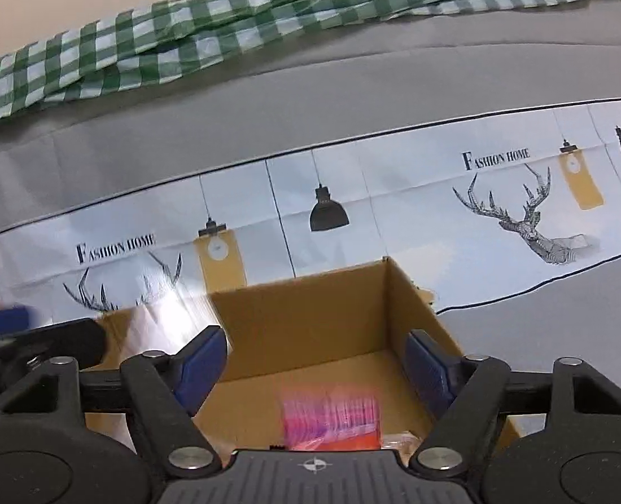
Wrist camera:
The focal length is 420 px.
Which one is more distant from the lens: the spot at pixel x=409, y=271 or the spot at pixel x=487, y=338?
spot at pixel x=409, y=271
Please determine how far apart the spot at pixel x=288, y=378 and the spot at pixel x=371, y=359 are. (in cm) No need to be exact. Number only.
8
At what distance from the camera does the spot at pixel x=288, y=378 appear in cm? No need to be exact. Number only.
40
